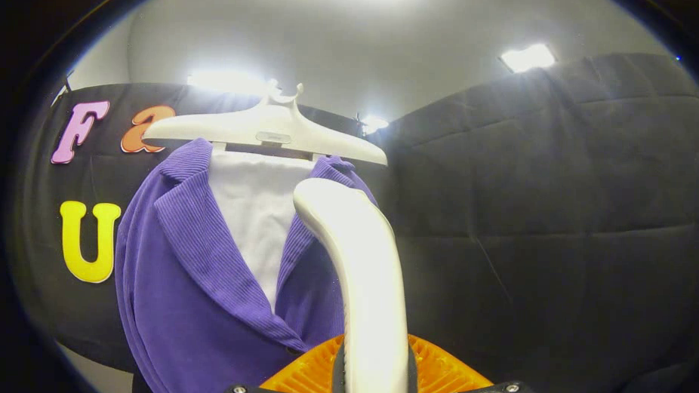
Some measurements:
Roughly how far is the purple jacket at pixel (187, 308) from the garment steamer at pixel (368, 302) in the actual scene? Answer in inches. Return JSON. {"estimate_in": 8}
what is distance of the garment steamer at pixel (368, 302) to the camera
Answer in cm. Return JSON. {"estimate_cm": 11}
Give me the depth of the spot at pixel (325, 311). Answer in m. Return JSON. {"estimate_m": 0.24}
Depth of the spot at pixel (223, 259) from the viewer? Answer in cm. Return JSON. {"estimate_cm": 21}
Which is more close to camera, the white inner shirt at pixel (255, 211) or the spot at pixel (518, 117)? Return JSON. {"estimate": "white inner shirt at pixel (255, 211)"}
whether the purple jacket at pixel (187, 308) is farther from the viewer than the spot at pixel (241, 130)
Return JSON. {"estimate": false}
